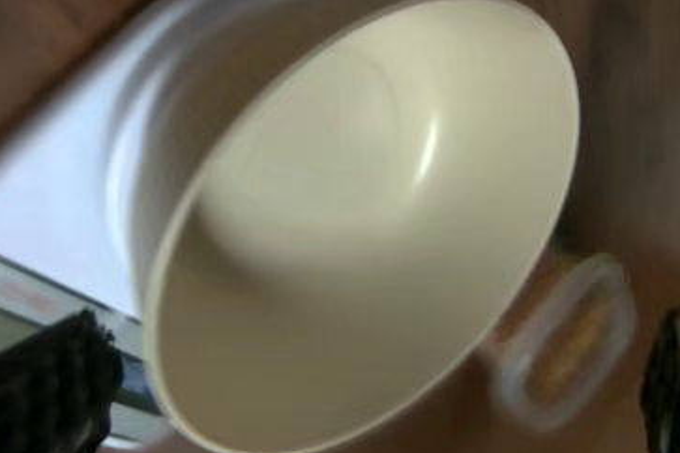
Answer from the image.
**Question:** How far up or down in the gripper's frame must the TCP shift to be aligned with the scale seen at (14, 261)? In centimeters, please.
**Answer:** down by 5.2 centimeters

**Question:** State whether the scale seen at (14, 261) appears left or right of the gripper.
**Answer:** left

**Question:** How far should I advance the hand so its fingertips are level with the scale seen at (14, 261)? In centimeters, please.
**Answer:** 9.2 centimeters

